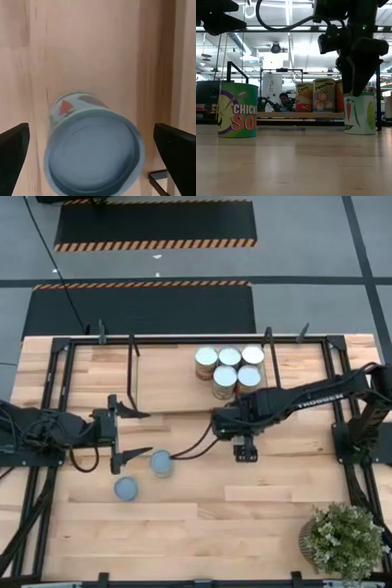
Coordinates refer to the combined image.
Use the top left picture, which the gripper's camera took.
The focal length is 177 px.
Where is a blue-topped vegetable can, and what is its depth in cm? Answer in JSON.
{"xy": [92, 149], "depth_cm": 10.9}
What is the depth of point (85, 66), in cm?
17.9
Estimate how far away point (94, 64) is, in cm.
18.0
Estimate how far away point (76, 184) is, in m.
0.108
